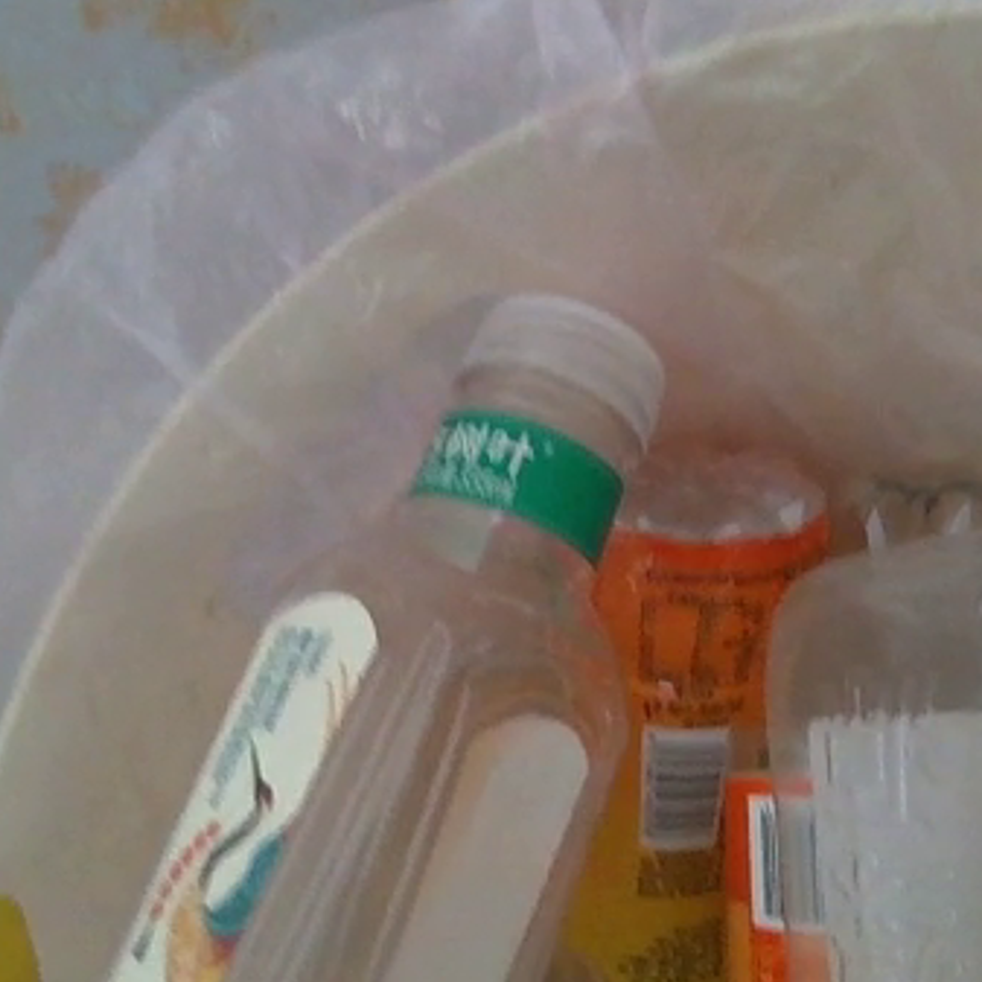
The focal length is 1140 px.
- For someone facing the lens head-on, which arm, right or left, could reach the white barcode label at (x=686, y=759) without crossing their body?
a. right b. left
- b. left
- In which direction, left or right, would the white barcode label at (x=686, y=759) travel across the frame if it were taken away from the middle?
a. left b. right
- b. right
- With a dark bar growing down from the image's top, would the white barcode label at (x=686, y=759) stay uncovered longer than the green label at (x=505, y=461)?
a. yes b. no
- a. yes
